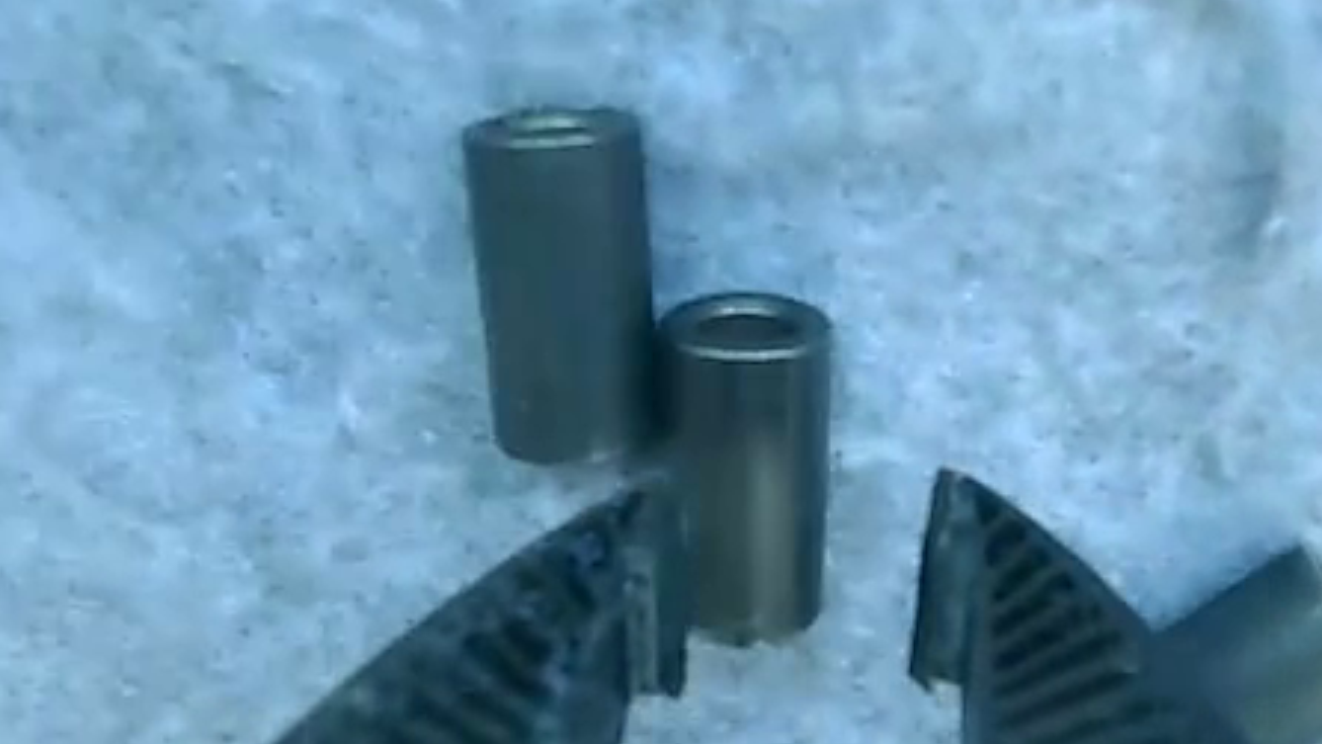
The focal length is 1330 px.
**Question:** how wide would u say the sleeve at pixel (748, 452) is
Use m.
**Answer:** About 0.016 m

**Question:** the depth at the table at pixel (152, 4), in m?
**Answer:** About 0.143 m

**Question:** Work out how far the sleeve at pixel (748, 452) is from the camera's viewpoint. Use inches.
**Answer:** About 5.3 in

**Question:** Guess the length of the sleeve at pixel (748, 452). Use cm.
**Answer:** About 3.8 cm

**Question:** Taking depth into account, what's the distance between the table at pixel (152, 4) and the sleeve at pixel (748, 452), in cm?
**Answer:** About 7.9 cm

